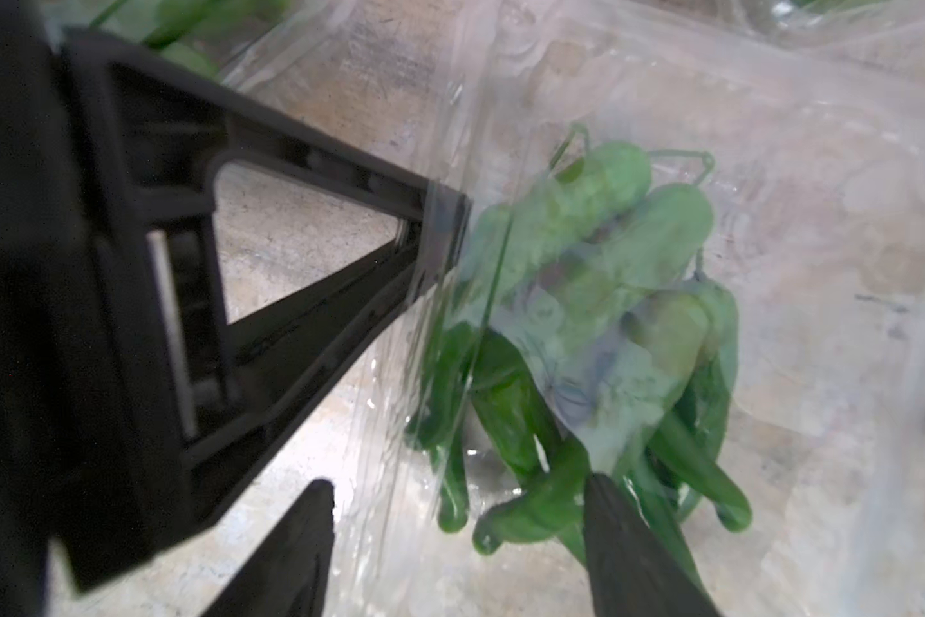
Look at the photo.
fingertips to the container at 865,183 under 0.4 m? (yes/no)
Yes.
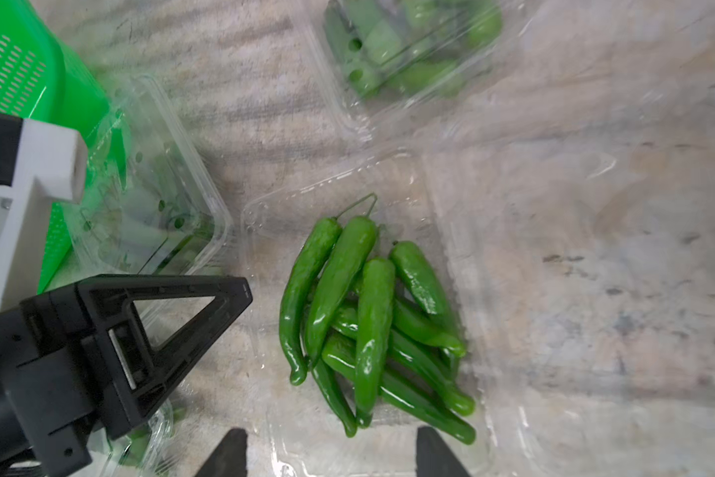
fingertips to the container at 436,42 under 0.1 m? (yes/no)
No.
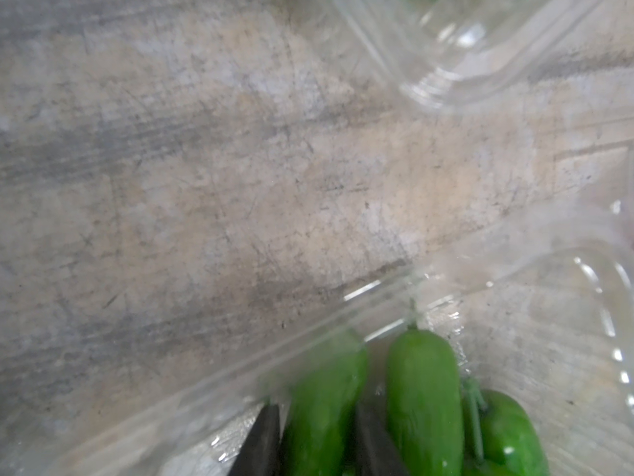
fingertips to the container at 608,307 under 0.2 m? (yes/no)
Yes.
